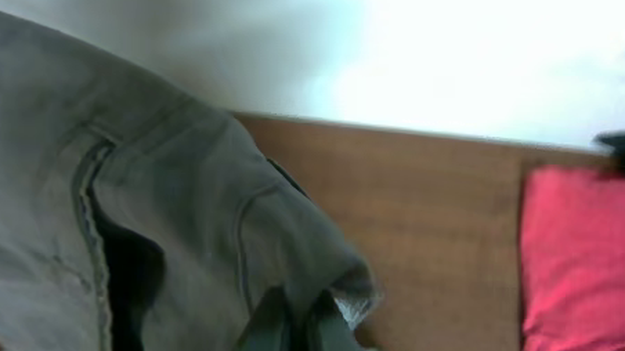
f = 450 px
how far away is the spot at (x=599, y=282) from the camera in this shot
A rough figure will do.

411mm

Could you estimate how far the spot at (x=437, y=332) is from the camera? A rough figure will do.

428mm

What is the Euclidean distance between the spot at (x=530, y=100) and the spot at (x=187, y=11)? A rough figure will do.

317mm

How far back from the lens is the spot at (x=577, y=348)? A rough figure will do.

397mm

